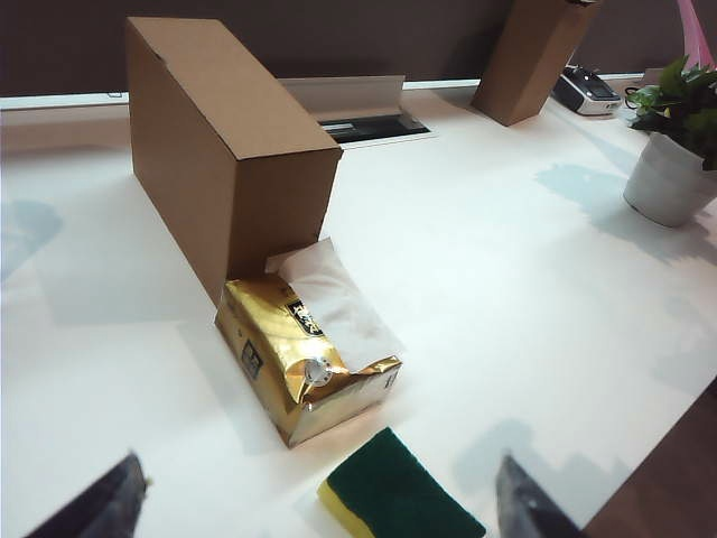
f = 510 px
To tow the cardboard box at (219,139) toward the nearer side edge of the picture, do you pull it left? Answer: yes
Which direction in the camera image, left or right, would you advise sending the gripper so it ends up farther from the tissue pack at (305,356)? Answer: right
